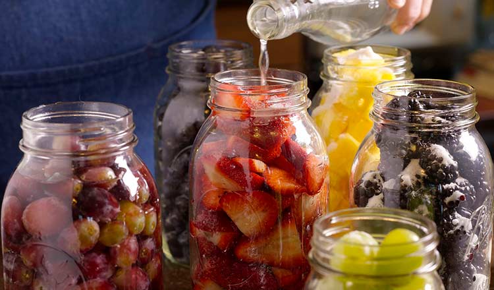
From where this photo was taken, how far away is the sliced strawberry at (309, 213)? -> The camera depth at the sliced strawberry at (309, 213) is 71.8 cm.
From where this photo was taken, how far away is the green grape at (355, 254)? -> The camera depth at the green grape at (355, 254) is 60.3 cm.
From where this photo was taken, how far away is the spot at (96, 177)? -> The camera depth at the spot at (96, 177) is 67.7 cm.
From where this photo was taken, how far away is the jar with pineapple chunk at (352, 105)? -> The camera depth at the jar with pineapple chunk at (352, 105) is 81.1 cm.
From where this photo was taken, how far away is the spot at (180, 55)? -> The camera depth at the spot at (180, 55) is 85.6 cm.
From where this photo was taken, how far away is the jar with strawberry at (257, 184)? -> The camera depth at the jar with strawberry at (257, 184) is 70.2 cm.
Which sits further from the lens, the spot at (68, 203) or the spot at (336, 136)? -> Between the spot at (336, 136) and the spot at (68, 203), the object deeper in the scene is the spot at (336, 136).
